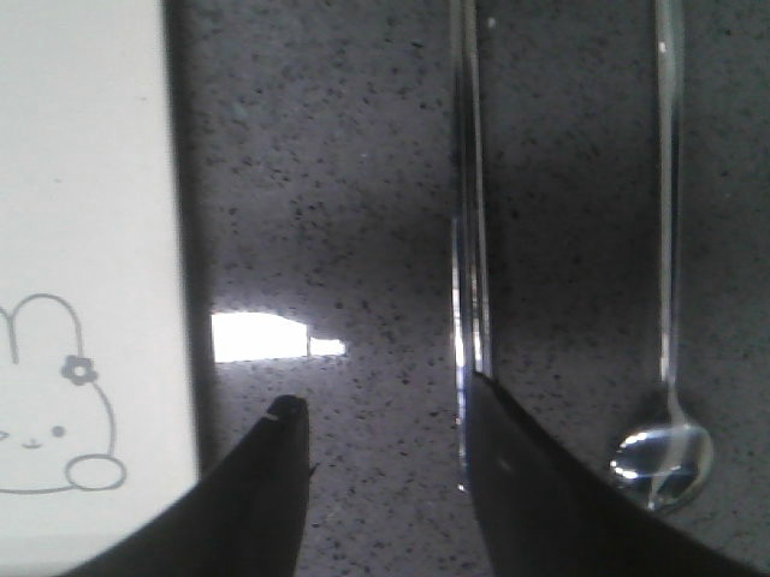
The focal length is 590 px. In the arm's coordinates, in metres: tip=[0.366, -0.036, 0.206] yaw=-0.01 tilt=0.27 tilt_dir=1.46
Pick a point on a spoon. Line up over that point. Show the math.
Spoon: pixel (662, 463)
Going straight down, the gripper lands at: (386, 343)
Error right in the image ≈ 0.096 m
Error up in the image ≈ -0.045 m
Image right, in the arm's axes = (cos(yaw), sin(yaw)) = (cos(-0.01), sin(-0.01)) = (1.000, -0.010)
Image up, in the arm's axes = (-sin(yaw), cos(yaw)) = (0.010, 1.000)
Move = error right × image right + error up × image up = 0.096 × (1.000, -0.010) + (-0.045) × (0.010, 1.000) = (0.096, -0.046) m
Target = tip + move = (0.366, -0.036) + (0.096, -0.046) = (0.462, -0.082) m
Length of the move = √(0.096² + (-0.046)²) = 0.106 m
Lined up already (within 0.02 m)? 0.106 ≥ 0.02, so no
